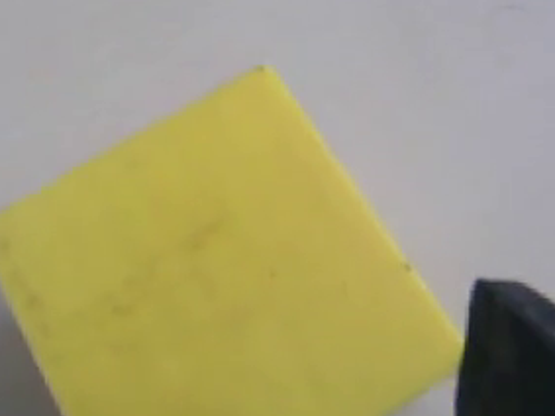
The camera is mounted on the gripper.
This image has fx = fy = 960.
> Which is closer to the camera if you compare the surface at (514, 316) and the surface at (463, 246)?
The surface at (514, 316).
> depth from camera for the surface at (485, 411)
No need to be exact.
120 mm.
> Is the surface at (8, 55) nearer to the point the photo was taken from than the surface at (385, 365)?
Nope.
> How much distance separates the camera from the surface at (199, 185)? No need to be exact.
162 mm.
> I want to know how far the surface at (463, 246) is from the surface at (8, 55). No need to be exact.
116 mm.
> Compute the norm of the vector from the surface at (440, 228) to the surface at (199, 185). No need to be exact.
79 mm.
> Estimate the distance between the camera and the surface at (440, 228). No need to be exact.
224 mm.
